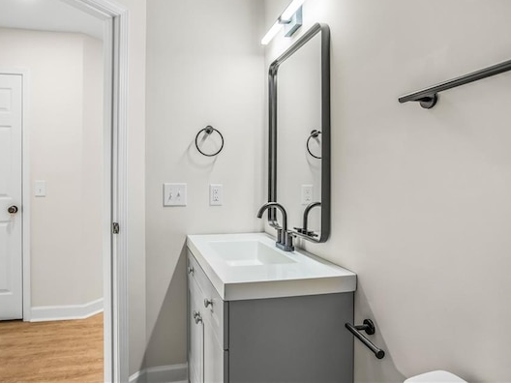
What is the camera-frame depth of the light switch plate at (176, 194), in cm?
205.5
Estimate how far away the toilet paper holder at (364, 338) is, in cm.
116.8
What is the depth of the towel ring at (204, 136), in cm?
208.4
